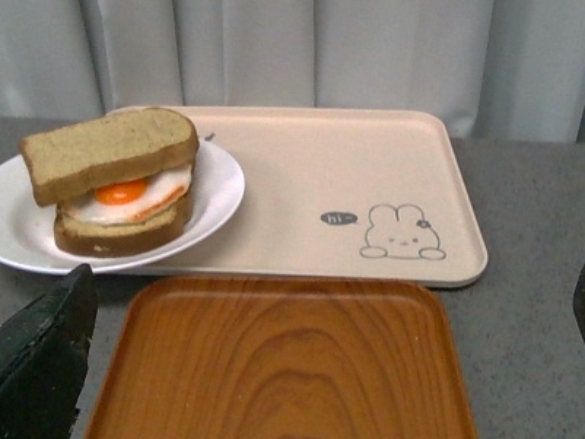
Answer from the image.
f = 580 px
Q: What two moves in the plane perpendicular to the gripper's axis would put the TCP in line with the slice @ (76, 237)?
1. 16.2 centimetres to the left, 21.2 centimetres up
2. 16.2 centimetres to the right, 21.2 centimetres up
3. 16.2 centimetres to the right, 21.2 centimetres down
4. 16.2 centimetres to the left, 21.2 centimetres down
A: 4
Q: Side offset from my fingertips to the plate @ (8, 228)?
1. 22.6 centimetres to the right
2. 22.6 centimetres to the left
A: 2
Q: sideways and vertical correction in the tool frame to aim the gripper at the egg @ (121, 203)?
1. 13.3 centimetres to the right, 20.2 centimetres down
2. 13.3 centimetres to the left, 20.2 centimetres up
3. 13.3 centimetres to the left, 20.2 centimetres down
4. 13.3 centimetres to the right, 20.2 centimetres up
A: 3
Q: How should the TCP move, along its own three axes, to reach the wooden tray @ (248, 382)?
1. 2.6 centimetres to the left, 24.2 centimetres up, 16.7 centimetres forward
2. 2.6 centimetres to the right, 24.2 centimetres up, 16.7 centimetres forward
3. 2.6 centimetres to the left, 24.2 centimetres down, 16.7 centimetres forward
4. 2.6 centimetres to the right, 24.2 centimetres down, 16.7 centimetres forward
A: 3
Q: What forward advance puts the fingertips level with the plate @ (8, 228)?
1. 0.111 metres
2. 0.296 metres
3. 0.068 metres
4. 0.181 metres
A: 2
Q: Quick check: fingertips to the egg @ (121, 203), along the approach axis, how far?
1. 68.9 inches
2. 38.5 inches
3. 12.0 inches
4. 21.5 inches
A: 3
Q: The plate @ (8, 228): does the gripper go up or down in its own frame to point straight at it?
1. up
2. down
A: 2
